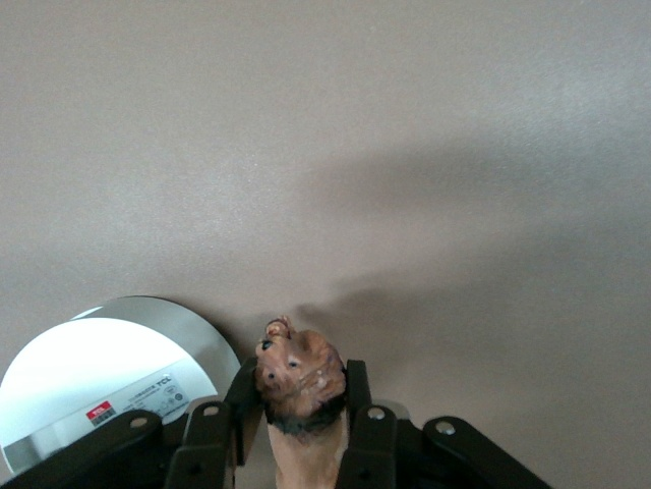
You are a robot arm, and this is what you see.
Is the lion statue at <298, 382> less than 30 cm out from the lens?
yes
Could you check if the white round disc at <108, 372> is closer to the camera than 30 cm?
yes
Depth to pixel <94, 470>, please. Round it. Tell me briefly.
9 cm, roughly.
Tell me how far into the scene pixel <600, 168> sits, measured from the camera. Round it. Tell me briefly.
Looks like 20 cm.
